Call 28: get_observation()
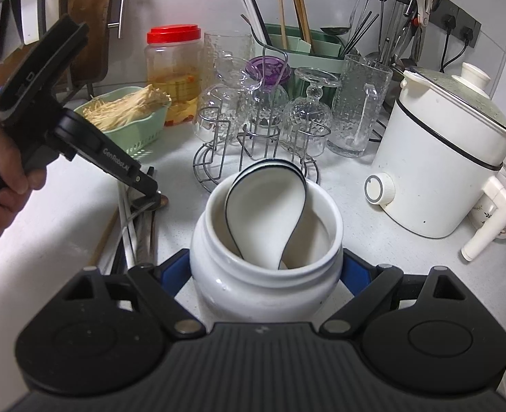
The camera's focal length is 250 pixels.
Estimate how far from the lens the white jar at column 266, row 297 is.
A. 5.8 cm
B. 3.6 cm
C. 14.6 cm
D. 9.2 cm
D
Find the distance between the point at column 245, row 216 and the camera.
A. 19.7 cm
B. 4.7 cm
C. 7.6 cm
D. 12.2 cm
D
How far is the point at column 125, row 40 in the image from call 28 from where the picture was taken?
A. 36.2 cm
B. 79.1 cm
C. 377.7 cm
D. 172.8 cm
A
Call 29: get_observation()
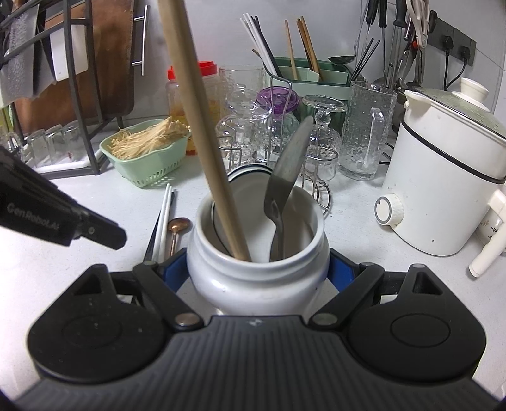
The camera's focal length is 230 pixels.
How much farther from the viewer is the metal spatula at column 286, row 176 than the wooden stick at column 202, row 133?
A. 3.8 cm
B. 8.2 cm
A
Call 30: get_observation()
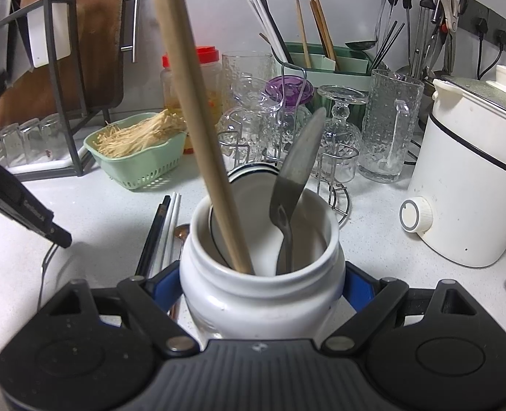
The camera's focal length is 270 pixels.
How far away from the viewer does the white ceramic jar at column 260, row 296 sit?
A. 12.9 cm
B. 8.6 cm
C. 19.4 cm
B
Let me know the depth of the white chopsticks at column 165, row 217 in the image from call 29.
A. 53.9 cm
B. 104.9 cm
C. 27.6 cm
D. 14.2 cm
C
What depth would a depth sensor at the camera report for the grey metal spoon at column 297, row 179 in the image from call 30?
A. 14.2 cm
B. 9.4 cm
B
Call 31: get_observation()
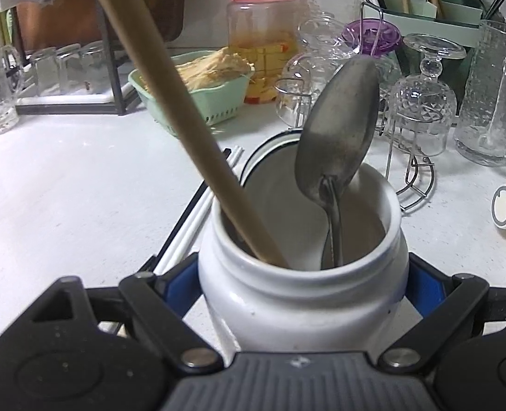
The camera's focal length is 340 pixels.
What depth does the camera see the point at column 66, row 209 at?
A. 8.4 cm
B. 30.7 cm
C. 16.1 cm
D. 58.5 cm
B
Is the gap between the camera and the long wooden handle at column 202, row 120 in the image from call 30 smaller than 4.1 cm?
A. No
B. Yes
A
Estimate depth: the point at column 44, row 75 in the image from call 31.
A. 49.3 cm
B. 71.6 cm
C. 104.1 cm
A
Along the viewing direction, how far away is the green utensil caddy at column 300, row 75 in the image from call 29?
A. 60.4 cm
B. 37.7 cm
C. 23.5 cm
B
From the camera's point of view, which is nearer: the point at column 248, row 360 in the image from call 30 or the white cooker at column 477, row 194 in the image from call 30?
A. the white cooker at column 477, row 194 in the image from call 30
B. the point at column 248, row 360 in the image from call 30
B
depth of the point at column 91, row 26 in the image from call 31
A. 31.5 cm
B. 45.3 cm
B
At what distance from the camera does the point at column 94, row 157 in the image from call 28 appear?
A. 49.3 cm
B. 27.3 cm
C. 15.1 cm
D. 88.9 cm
C
